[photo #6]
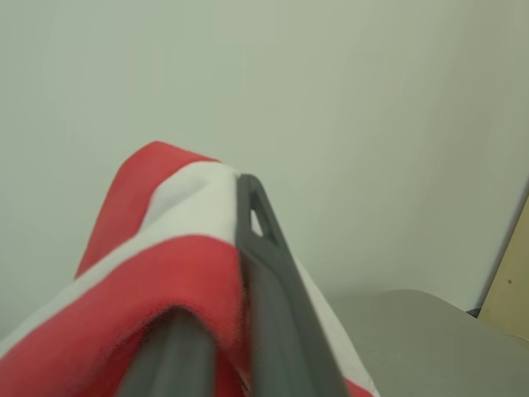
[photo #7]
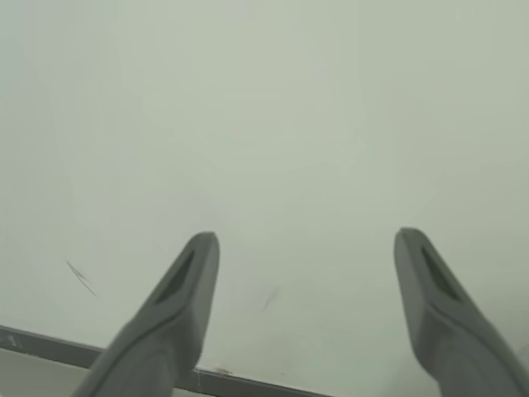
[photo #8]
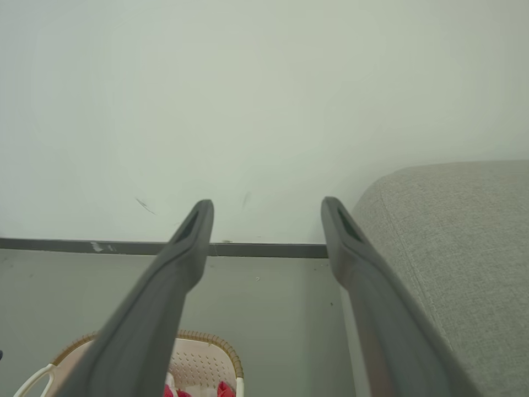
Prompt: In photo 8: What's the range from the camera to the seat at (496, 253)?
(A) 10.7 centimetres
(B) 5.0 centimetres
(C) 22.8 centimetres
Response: (C) 22.8 centimetres

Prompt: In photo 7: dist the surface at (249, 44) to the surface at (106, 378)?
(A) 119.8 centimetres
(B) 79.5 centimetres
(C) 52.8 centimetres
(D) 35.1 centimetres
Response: (D) 35.1 centimetres

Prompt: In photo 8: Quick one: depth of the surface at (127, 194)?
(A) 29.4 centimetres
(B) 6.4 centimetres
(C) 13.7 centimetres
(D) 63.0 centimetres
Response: (D) 63.0 centimetres

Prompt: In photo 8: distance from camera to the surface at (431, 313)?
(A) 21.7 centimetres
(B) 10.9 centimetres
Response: (A) 21.7 centimetres

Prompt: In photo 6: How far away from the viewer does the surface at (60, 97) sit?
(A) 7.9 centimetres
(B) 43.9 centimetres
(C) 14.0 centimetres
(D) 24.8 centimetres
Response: (B) 43.9 centimetres

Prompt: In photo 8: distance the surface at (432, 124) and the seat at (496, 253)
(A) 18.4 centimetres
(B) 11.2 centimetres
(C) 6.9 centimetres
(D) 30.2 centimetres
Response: (D) 30.2 centimetres

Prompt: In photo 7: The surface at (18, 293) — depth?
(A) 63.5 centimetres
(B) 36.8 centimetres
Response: (A) 63.5 centimetres

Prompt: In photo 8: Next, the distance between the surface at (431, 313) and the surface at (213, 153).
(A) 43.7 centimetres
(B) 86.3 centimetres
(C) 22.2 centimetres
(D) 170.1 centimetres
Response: (A) 43.7 centimetres

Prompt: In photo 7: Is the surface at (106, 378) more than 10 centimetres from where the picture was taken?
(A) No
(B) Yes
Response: (A) No

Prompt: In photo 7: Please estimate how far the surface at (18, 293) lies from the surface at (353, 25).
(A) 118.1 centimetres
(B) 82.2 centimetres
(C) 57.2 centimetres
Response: (C) 57.2 centimetres

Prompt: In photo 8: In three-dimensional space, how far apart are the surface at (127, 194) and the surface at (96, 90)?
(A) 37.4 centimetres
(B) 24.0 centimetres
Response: (B) 24.0 centimetres

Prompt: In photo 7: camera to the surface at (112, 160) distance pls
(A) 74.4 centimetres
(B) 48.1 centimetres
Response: (B) 48.1 centimetres

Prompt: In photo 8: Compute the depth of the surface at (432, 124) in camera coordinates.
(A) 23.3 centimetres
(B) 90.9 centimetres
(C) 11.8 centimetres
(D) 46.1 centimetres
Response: (D) 46.1 centimetres

